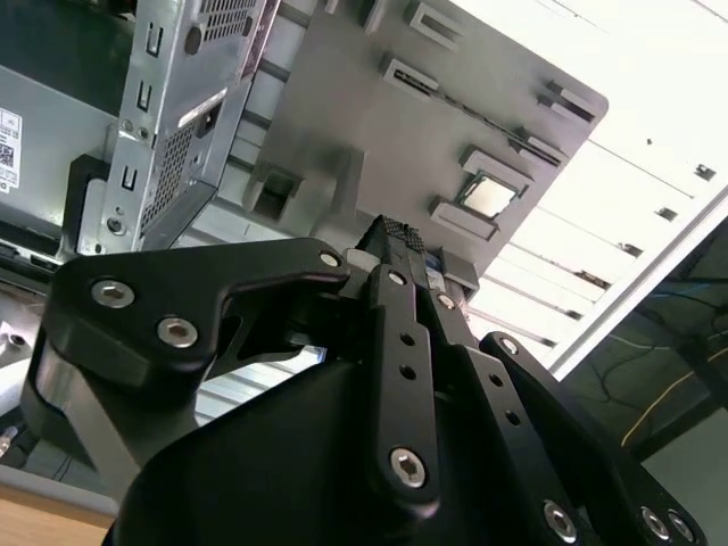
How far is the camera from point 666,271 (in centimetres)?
40.4

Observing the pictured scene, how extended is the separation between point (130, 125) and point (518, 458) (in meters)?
0.184

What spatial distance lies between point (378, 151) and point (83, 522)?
3.582 ft

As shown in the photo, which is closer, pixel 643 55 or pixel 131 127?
pixel 131 127

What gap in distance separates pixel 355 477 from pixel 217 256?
5.4 cm

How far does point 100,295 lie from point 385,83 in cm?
29.2

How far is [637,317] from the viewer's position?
1.395 metres

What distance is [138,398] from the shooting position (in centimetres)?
7.0

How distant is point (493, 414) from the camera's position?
8.5 cm

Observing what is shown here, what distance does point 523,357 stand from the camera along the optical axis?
120mm

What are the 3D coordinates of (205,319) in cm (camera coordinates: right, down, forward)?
(-2.7, 0.9, 7.9)

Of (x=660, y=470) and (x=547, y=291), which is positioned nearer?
(x=547, y=291)

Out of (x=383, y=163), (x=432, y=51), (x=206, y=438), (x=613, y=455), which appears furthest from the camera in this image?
(x=383, y=163)

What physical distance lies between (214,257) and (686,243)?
43.1 centimetres

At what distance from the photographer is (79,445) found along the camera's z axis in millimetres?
81

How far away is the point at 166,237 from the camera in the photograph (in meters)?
0.290

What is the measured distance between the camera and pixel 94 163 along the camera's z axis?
201 mm

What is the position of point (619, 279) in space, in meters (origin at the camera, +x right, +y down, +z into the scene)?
(0.237, 0.009, 0.412)

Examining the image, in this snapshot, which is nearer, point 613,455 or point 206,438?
point 206,438

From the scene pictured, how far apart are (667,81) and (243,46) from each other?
0.296m

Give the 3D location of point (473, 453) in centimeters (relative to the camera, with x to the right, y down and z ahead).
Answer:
(2.1, 3.5, 8.5)

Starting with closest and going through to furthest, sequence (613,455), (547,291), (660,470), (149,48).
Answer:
(613,455) → (149,48) → (547,291) → (660,470)

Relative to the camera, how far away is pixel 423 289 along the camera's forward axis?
5.36 inches
